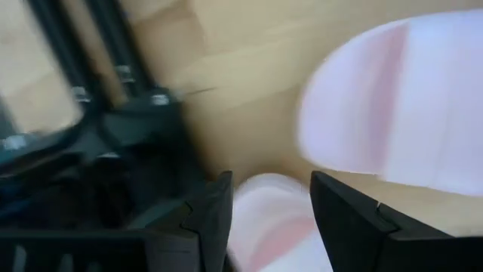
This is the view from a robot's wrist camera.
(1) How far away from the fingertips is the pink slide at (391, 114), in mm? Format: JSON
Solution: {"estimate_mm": 93}
